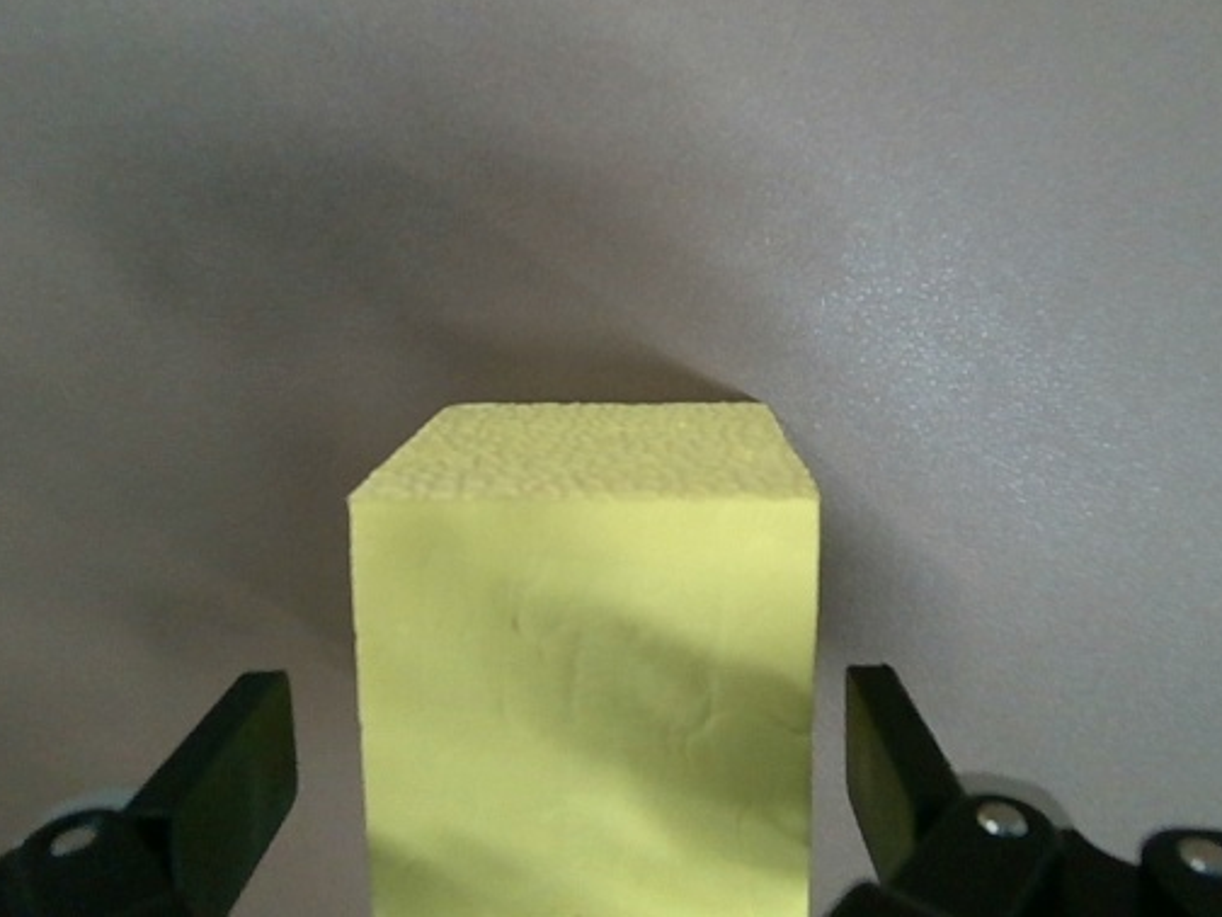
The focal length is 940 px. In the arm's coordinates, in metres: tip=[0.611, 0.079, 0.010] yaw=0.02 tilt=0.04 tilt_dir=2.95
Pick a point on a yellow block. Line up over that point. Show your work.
Yellow block: at (580, 576)
Where the gripper would land: (572, 680)
Error right in the picture ≈ 0.006 m
Error up in the picture ≈ 0.036 m
Picture right, in the arm's axes = (cos(yaw), sin(yaw)) = (cos(0.02), sin(0.02)) = (1.000, 0.020)
Picture up, in the arm's axes = (-sin(yaw), cos(yaw)) = (-0.020, 1.000)
Move = error right × picture right + error up × picture up = 0.006 × (1.000, 0.020) + 0.036 × (-0.020, 1.000) = (0.005, 0.036) m
New position = tip + move = (0.611, 0.079) + (0.005, 0.036) = (0.616, 0.115) m
Length of the move = √(0.005² + 0.036²) = 0.036 m
Lined up before moving (within 0.02 m)? 0.036 ≥ 0.02, so no
